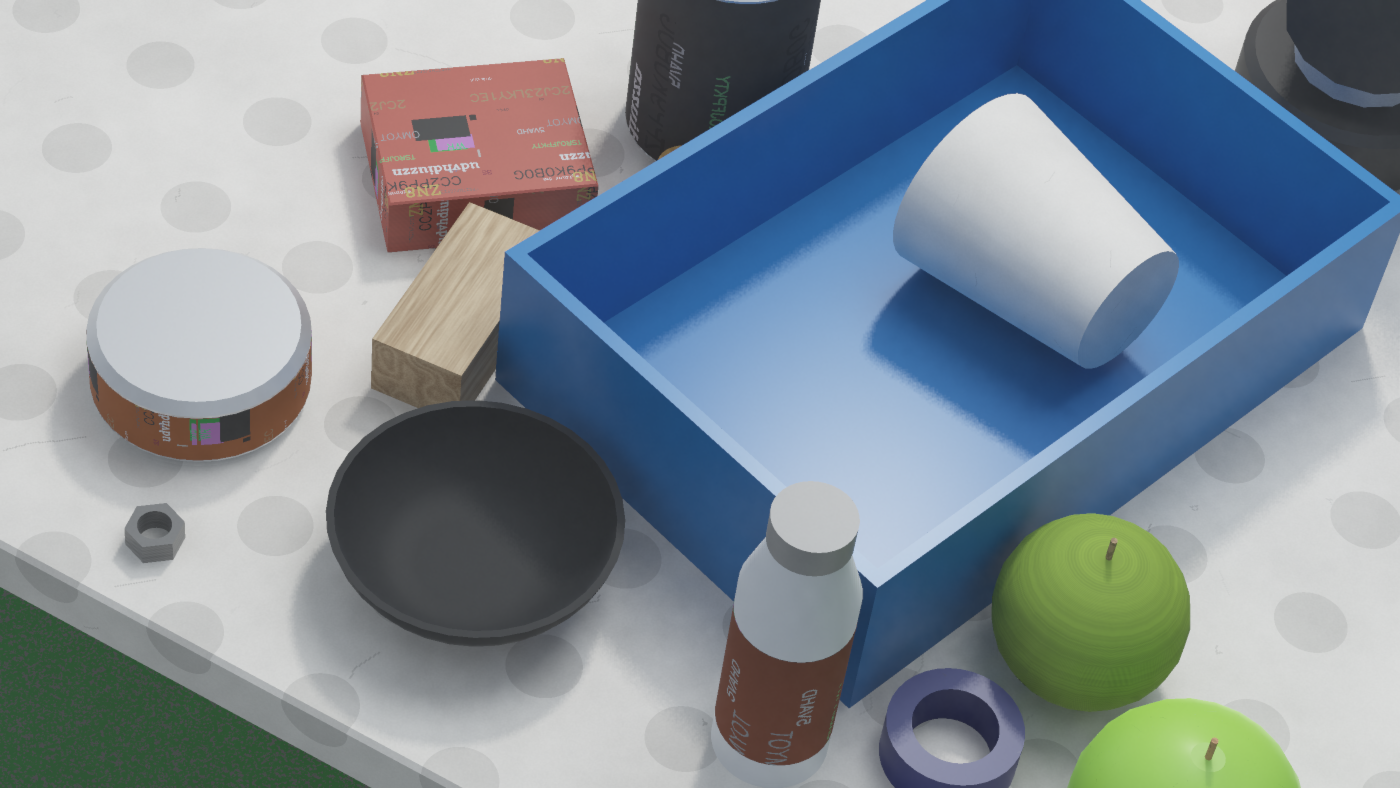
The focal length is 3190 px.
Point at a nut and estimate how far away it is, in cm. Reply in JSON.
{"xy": [154, 520], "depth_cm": 118.9}
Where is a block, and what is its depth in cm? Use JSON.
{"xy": [448, 316], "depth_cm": 123.4}
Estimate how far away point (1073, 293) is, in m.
1.231
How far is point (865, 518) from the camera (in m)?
1.225
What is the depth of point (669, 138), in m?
1.319
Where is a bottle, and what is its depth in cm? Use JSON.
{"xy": [789, 639], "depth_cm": 107.6}
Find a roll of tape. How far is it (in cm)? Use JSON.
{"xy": [963, 706], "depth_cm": 116.5}
